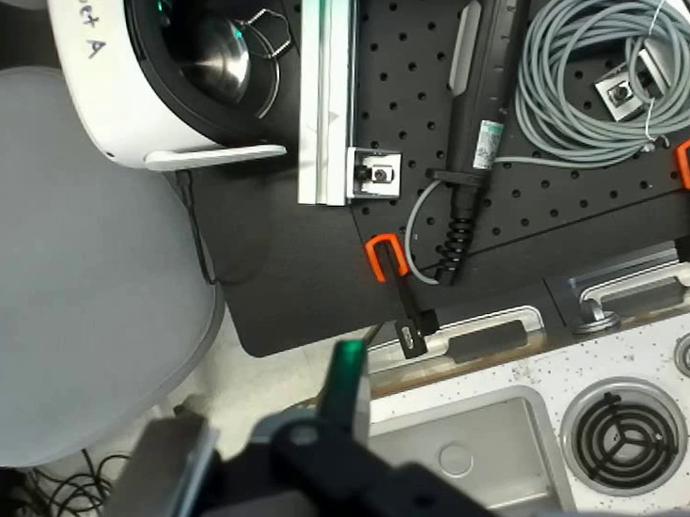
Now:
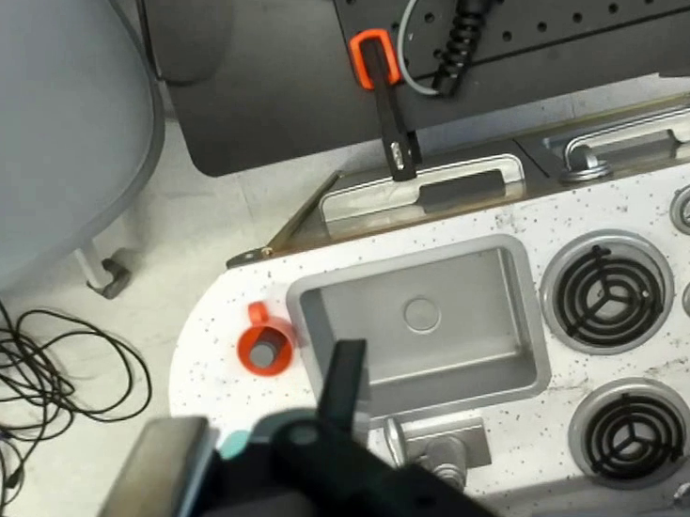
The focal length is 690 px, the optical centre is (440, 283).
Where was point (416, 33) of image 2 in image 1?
[421, 233]
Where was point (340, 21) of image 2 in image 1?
[358, 228]
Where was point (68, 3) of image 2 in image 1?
[148, 205]
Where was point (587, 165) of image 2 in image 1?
[594, 318]
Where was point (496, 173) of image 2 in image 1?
[518, 323]
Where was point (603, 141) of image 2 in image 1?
[615, 289]
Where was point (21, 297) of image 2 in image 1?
[103, 445]
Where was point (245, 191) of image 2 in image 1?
hidden
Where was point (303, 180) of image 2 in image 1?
hidden
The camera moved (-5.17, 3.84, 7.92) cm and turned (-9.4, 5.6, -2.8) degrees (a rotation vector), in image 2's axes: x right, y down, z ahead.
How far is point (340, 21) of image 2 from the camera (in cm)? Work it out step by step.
Match in image 1: (358, 228)
Lens distortion: small
Corrected for the turn = (358, 228) rotated by (9.4, -5.6, 2.8) degrees = (291, 104)
Parallax in y = 104 - 21 = 83 px
Pixels from centre = 104 - 283 = -179 px
Depth = (focal length * move down - pixels from centre * move ahead) / parallax = (690 * 3.84 - (-179) * 7.92) / 83 = (2649.6 - (-1417.68)) / 83 = 4067.28 / 83 = 49.0 cm
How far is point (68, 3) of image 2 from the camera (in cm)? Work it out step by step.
Match in image 1: (148, 205)
Lens distortion: small
Corrected for the turn = (148, 205) rotated by (9.4, -5.6, 2.8) degrees = (60, 63)
Parallax in y = 63 - 3 = 60 px
Pixels from centre = 63 - 283 = -220 px
Depth = (focal length * move down - pixels from centre * move ahead) / parallax = (690 * 3.84 - (-220) * 7.92) / 60 = (2649.6 - (-1742.4)) / 60 = 4392 / 60 = 73.2 cm
